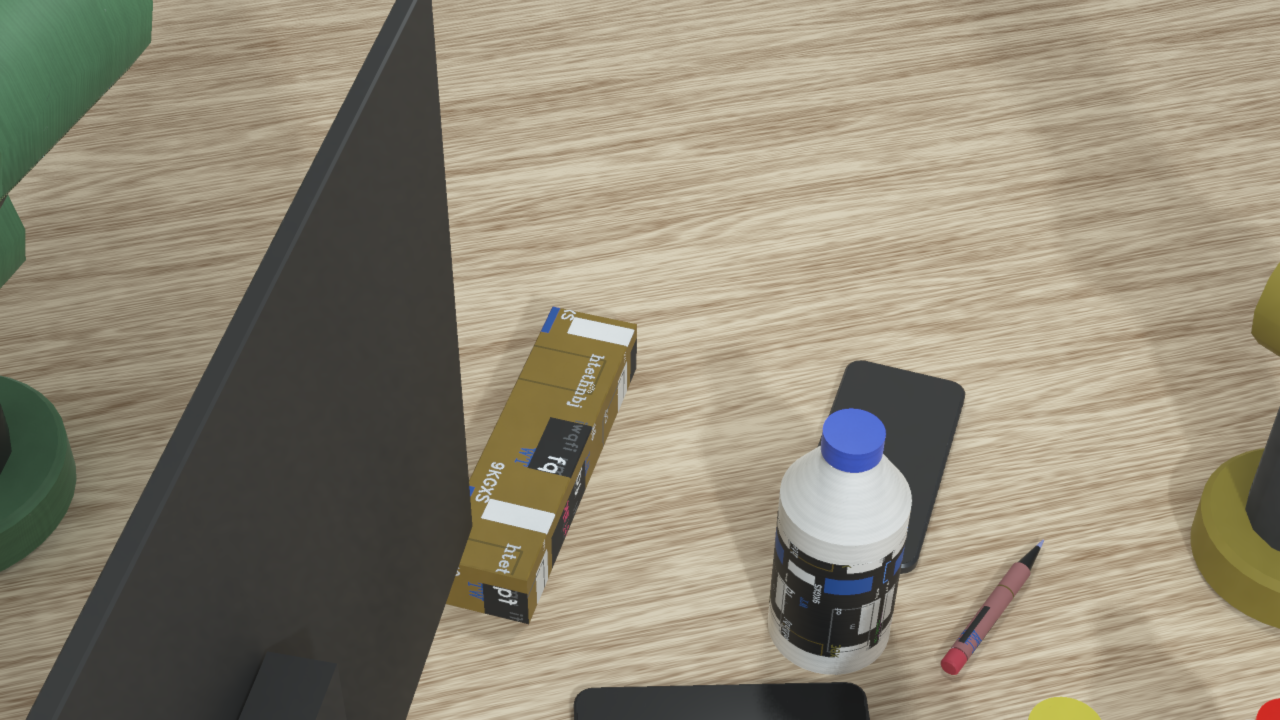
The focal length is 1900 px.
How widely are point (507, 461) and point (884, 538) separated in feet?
0.75

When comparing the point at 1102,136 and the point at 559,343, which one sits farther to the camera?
the point at 1102,136

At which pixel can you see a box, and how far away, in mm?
[542, 460], 1043 mm

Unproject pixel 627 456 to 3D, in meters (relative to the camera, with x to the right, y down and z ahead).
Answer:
(-0.007, 0.056, 1.097)

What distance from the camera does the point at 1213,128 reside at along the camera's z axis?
1.32 metres

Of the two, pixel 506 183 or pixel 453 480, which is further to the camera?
pixel 506 183

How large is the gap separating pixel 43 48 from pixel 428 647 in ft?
1.07

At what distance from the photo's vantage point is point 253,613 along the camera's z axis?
25.04 inches

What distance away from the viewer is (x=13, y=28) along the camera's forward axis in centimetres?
76.2

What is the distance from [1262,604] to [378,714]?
476 mm

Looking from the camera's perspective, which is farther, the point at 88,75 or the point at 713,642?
the point at 713,642

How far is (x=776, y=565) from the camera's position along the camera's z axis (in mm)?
966

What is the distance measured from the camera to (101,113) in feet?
4.33

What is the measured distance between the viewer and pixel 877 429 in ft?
2.98

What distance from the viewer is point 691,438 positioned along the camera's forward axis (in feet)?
3.63

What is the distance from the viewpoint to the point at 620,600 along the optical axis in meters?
1.02

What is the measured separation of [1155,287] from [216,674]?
76.9 centimetres

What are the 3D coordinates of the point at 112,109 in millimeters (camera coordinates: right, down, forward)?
(-367, -174, 1324)
